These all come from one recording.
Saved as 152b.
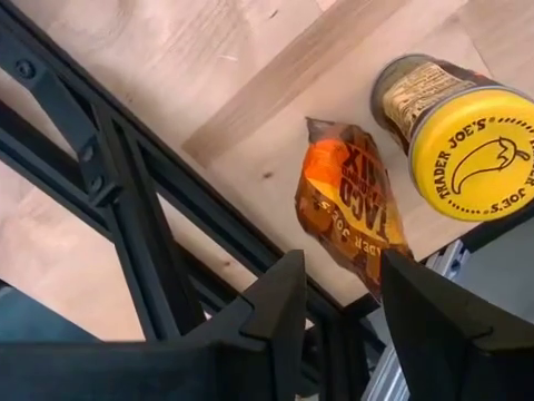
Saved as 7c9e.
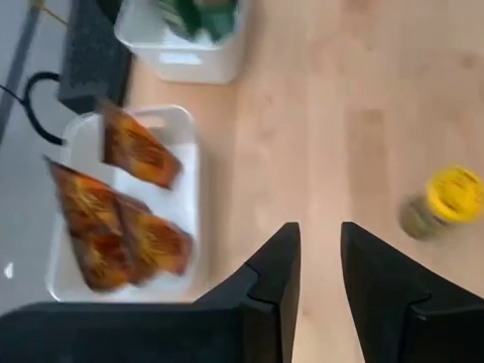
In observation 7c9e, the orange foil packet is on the left.
